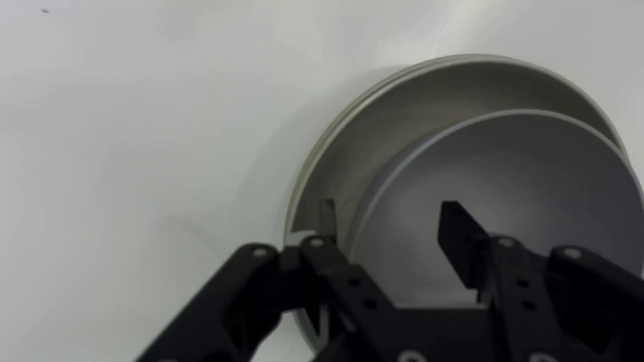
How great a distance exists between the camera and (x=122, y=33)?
0.706 feet

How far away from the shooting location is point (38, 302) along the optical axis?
0.25 meters

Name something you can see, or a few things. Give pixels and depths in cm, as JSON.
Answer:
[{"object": "gray bowl", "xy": [522, 165], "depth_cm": 22.7}]

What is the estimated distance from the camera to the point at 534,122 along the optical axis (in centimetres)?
19.7

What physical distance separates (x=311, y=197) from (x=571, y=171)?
0.15m

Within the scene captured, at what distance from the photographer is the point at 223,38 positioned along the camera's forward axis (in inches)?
8.83

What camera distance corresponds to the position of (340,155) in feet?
0.69

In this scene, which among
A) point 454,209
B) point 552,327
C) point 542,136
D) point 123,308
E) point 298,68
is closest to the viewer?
point 552,327

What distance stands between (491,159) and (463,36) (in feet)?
0.28

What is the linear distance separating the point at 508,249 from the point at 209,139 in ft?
0.60

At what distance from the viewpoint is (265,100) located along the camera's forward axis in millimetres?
236

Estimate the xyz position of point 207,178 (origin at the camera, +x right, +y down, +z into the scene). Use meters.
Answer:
(-0.076, -0.003, 0.242)

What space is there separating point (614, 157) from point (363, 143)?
13.2cm

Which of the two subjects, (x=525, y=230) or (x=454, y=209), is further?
(x=525, y=230)

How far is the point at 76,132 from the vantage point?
0.735 feet

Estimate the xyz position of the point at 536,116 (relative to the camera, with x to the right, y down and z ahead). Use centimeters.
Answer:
(11.3, -3.5, 19.6)

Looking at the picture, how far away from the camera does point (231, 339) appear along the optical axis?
0.291ft

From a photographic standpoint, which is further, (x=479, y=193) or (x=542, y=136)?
(x=479, y=193)
